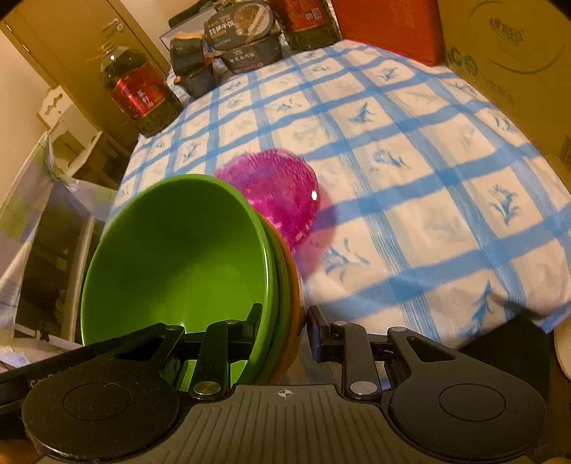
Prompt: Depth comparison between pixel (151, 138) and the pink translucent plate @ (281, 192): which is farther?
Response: Pixel (151, 138) is further.

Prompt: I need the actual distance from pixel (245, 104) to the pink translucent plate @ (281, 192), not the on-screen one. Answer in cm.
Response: My estimate is 32.5 cm.

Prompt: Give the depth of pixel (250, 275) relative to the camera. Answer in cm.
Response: Maybe 16.2 cm.

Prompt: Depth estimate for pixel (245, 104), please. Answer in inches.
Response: Estimated at 21.3 in.

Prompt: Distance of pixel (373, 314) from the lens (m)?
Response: The depth is 0.247 m.

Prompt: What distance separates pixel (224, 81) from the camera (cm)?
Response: It's roughly 66.5 cm from the lens.

